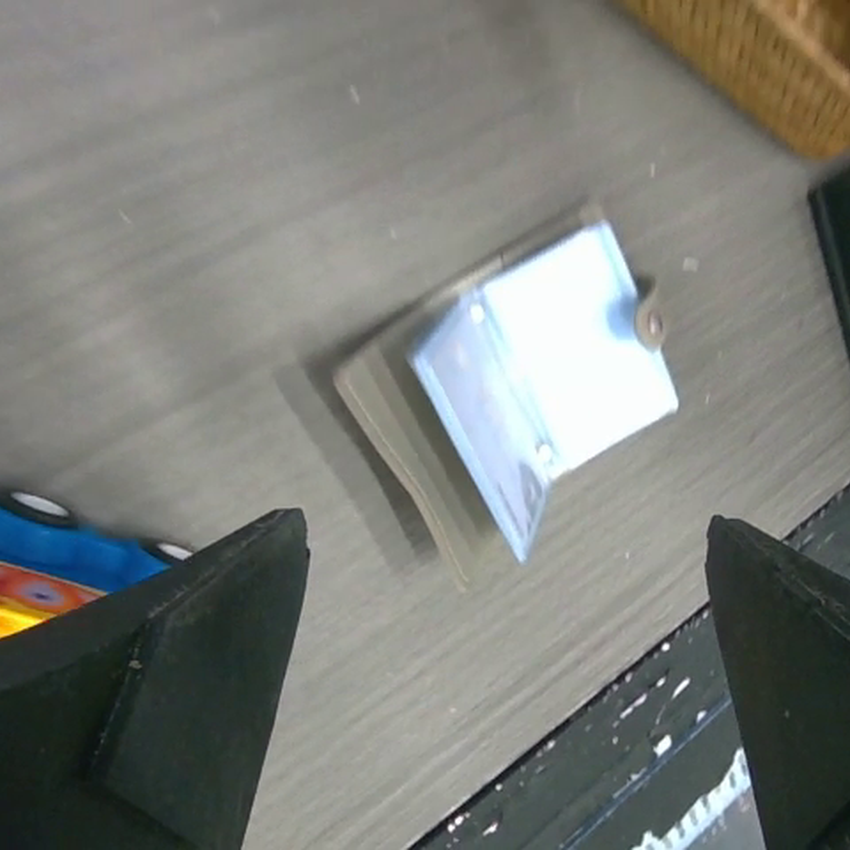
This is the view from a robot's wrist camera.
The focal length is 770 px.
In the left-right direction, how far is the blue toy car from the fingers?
Left by 150 mm

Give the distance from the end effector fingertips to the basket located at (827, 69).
About 290 mm

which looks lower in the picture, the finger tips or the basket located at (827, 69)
The finger tips

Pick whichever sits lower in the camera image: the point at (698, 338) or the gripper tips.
The gripper tips

